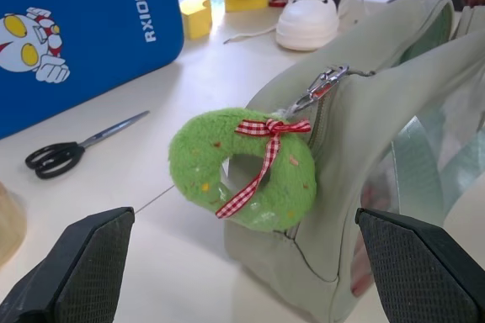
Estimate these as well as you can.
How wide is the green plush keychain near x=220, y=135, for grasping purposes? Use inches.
Roughly 2.8 inches

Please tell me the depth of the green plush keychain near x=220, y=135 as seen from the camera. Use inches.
Roughly 6.2 inches

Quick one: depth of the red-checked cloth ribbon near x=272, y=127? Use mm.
Roughly 149 millimeters

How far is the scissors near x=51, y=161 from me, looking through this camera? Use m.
Roughly 0.385 meters

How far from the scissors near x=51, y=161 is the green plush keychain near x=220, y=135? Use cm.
Roughly 30.0 centimeters

